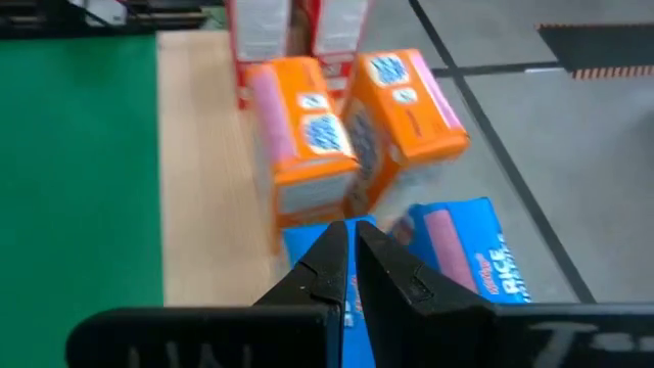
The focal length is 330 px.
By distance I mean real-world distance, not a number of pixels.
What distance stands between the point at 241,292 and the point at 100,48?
19.46 inches

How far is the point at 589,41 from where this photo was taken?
2142mm

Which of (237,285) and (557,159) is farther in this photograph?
(557,159)

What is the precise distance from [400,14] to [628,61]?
150.9 centimetres

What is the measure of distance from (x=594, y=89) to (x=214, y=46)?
7.630 ft

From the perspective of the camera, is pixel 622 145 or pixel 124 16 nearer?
pixel 124 16

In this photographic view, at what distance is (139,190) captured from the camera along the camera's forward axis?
414mm

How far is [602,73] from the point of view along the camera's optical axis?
200.2 cm

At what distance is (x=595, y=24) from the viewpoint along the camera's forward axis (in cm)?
226.2

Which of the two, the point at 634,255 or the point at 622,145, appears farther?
the point at 622,145

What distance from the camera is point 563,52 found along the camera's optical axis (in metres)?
2.043

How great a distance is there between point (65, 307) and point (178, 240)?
8.05 inches

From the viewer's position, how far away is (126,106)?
0.469 metres

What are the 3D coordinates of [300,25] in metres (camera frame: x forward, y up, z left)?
(0.273, 0.130, 0.020)

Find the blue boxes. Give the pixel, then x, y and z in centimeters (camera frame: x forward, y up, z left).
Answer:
(460,257), at (13.7, -3.1, -5.6)

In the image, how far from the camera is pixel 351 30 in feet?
0.861

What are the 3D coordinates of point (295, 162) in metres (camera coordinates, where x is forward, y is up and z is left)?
(0.151, 0.009, 0.013)

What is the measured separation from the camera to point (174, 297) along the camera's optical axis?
0.229 metres
